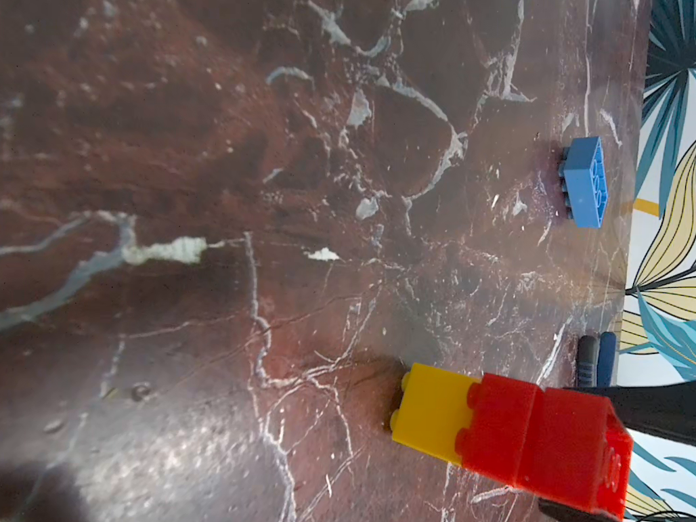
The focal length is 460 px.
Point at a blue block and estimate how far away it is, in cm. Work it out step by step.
Position in the image: (585, 164)
Endpoints: (578, 139), (589, 227)
Size in the image = sqrt((589 - 578)^2 + (227 - 139)^2) = 89 px
Real size ≈ 6.9 cm
Distance from the camera = focal length * real size / size in the image = 460 * 6.9 / 89 = 35.7 cm
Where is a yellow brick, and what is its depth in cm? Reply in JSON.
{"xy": [432, 415], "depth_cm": 17.6}
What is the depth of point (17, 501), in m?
0.090
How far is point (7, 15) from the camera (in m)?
0.082
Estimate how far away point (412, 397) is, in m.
0.186
